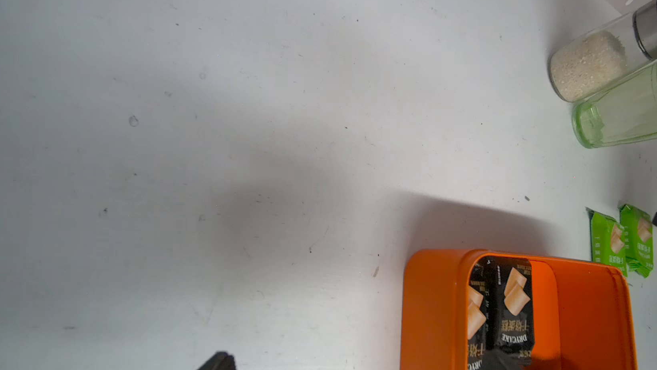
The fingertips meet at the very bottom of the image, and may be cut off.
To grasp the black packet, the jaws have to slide right.
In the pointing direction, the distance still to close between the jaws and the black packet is 89 millimeters.
